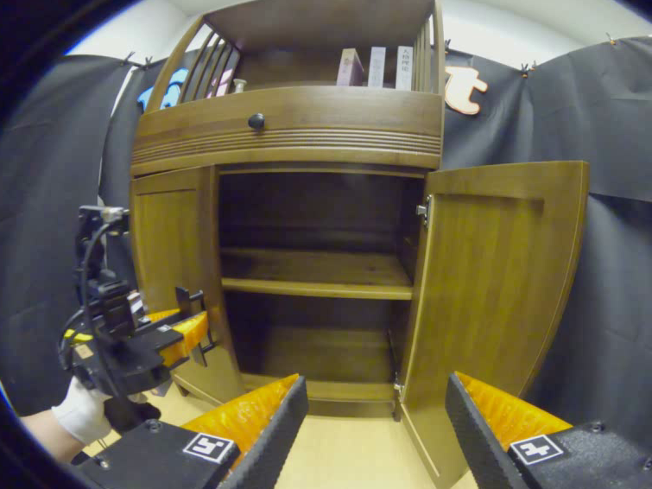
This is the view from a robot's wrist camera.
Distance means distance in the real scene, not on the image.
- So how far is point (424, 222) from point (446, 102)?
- 78.2cm.
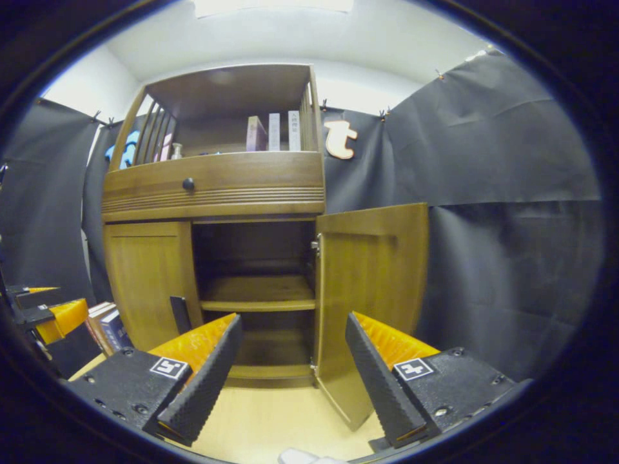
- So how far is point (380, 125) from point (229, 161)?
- 110.1cm.
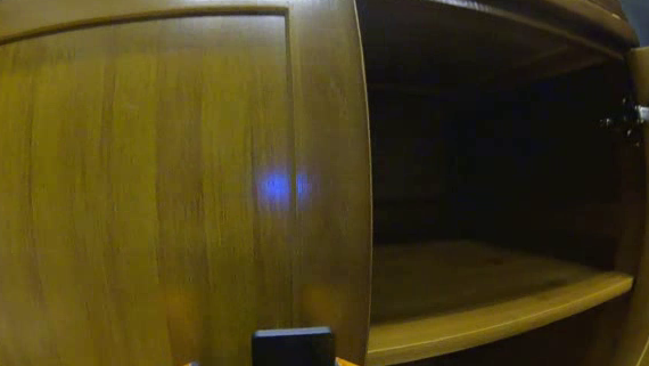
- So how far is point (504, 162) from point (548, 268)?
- 18.1cm.
